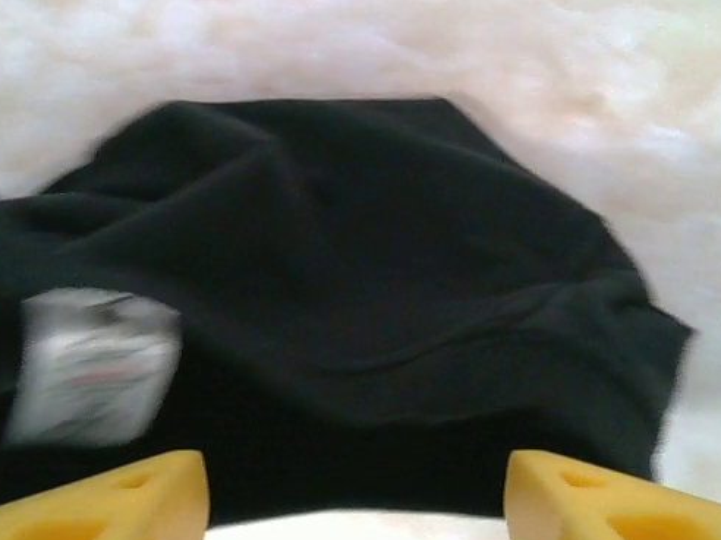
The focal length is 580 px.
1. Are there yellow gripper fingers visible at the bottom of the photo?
Yes, two yellow gripper fingers are visible at the bottom corners.
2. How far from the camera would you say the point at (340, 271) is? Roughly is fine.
8 inches
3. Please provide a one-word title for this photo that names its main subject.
Fabric
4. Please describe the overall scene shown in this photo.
A crumpled piece of dark cloth lies on a pale, mottled surface. A whitish, blurry patch with faint markings appears at the left, against the cloth. Two yellow gripper fingers with holes extend into view from the bottom corners.
